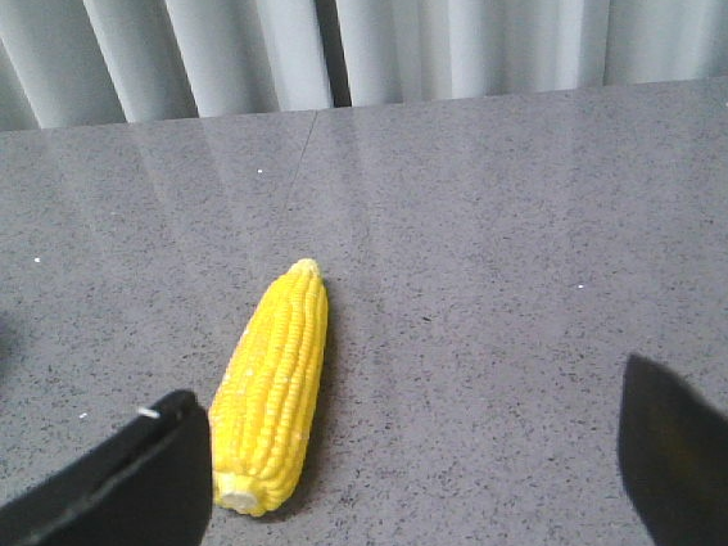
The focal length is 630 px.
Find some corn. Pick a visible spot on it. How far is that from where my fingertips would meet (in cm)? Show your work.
Where the fingertips would meet: at (422, 431), depth ≈ 11.7 cm
Corn: at (261, 413), depth ≈ 30.2 cm
Ahead = object depth − fingertip depth = 30.2 − 11.7 = 18.5 cm
Right of the fingertips ≈ -7.2 cm
Down from the fingertips ≈ 4.2 cm
Distance = √(ahead² + right² + down²) = √(18.5² + (-7.2)² + 4.2²) = 20.3 cm
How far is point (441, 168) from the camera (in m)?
0.575
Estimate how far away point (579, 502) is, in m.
0.300
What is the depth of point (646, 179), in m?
0.528
